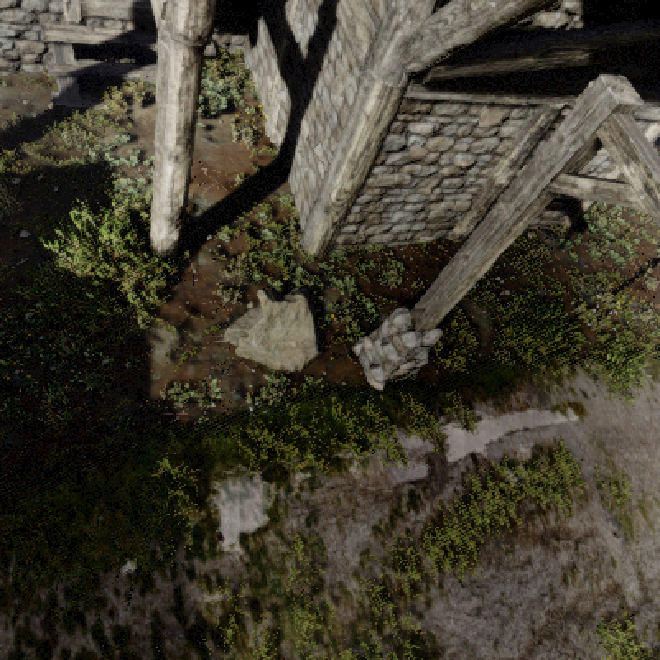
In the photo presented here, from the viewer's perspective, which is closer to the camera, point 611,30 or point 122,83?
point 611,30

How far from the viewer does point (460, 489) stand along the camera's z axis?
22.7ft

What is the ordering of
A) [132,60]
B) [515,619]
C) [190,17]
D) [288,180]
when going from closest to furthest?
[190,17], [515,619], [288,180], [132,60]

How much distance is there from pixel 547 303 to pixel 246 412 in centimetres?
529

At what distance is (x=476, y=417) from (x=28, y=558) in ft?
18.9

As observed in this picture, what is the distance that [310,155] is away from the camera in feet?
26.9

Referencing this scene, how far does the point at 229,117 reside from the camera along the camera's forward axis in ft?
32.1

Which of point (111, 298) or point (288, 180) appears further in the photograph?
point (288, 180)

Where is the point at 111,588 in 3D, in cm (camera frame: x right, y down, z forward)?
(-237, 283, 578)

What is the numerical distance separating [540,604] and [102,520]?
5.44 m

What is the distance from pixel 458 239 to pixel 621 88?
536cm

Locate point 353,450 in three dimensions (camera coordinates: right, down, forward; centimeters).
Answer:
(32, 159, 685)

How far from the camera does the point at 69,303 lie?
7278 mm

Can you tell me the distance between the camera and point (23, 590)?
5.68 m

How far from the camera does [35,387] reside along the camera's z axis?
23.0ft

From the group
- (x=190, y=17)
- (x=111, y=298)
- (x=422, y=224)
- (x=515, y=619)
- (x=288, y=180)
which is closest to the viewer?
(x=190, y=17)

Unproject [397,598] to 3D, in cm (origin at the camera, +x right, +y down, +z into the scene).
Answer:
(82, 324, 617)

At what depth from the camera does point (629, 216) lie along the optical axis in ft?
35.2

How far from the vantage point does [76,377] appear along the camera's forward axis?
7113mm

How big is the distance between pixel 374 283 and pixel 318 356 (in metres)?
1.68

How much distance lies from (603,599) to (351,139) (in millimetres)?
6816

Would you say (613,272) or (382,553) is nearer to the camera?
(382,553)

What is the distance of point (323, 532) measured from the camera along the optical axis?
6365 millimetres
